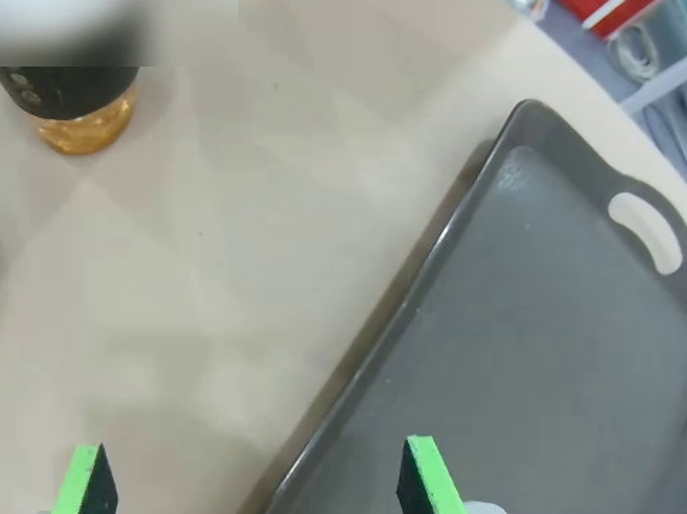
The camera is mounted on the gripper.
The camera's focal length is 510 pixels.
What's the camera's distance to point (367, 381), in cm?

Estimated at 25.1 cm.

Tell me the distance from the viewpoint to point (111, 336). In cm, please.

About 22.6 cm from the camera.

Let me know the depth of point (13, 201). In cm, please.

22.3 cm or so.

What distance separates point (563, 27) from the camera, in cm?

183.1 cm from the camera.

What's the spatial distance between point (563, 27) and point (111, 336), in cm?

roughly 213.6 cm

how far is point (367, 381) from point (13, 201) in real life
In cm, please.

Roughly 20.4 cm.

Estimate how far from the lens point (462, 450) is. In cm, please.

Its depth is about 26.6 cm.

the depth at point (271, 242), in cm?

The camera is 26.1 cm from point (271, 242).

